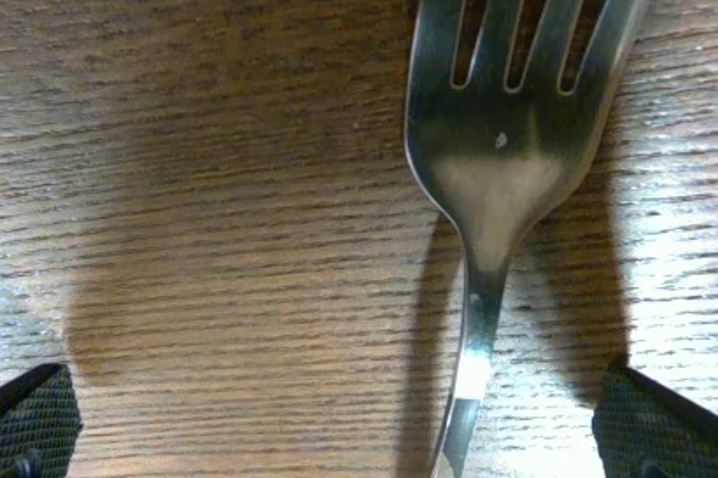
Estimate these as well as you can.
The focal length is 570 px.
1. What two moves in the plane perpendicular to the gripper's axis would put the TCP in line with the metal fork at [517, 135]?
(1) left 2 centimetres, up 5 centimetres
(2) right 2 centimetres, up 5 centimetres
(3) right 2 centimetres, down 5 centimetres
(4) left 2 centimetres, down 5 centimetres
2
